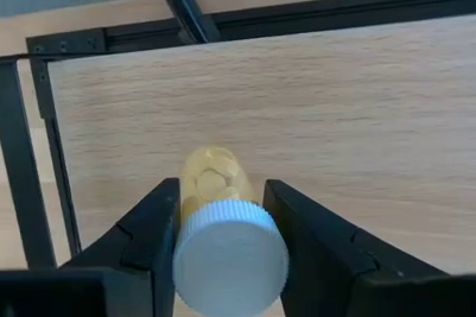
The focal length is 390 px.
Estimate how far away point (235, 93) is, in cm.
13.0
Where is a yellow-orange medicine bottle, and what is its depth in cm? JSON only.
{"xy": [216, 173], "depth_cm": 11.5}
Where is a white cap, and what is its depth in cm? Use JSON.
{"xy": [229, 264], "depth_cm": 7.9}
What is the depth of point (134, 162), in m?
0.14
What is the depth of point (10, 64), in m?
0.12
